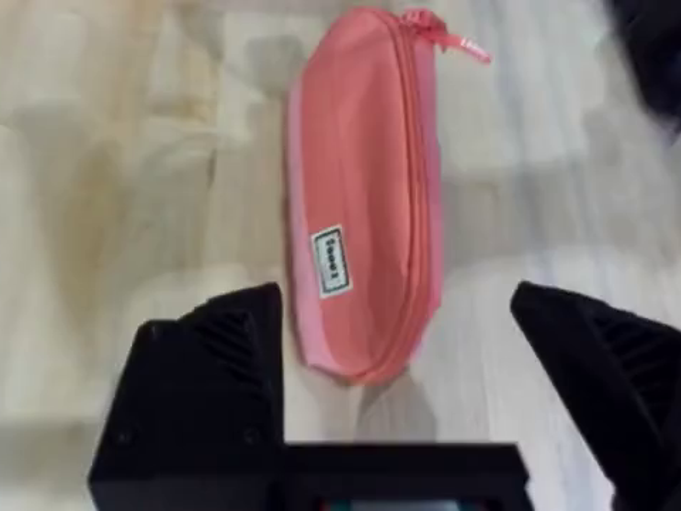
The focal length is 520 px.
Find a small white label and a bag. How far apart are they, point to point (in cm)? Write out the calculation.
Small white label: at (328, 239), depth ≈ 29.7 cm
Bag: at (365, 220), depth ≈ 28.0 cm
Difference in the image plane ≈ 2.1 cm
Depth difference = 29.7 - 28.0 = 1.7 cm
Straight-line distance = sqrt(difference in the image plane^2 + depth difference^2) = sqrt(2.1^2 + 1.7^2) = 2.7 cm
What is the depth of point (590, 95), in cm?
45.8
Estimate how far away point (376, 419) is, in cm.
30.2
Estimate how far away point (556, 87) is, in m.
0.452
